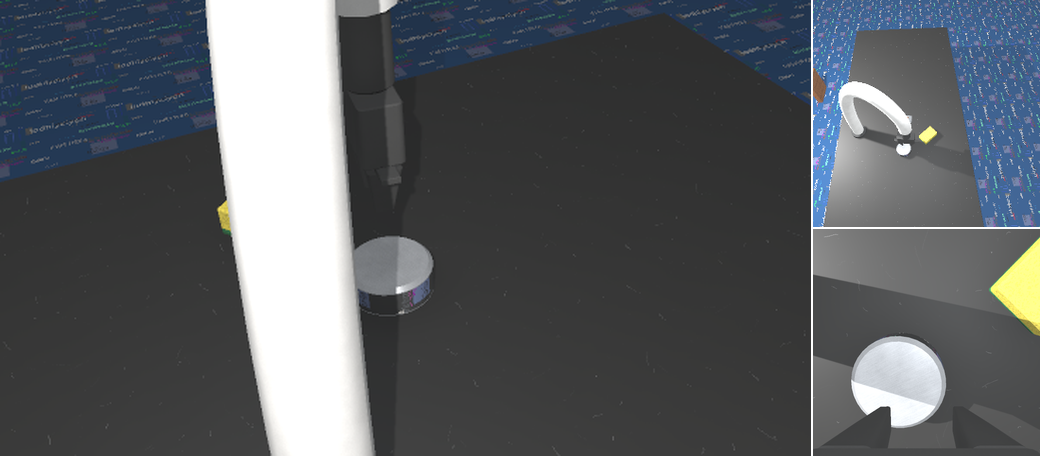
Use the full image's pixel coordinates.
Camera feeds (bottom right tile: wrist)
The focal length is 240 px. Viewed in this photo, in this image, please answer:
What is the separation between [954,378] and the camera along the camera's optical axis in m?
0.244

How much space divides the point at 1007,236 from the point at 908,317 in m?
0.116

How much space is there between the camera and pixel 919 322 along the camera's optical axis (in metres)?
0.236

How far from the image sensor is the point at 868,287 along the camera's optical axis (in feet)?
0.760

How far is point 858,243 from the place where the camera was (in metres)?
0.226

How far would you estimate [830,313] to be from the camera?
236 millimetres

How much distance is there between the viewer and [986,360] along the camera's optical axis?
0.790 feet

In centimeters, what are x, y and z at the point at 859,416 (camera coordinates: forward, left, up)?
(25.3, 7.1, -7.8)

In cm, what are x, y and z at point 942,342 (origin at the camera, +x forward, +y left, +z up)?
(23.9, -1.6, 0.0)

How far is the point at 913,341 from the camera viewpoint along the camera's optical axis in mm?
206

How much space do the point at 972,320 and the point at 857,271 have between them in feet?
0.396

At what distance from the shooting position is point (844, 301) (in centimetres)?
23.4

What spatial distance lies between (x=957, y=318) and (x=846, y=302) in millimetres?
110

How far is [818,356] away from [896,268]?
12.0cm

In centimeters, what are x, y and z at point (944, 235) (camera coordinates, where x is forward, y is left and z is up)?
(22.3, -1.6, 9.9)

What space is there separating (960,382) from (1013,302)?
0.308ft

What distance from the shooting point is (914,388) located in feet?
0.690
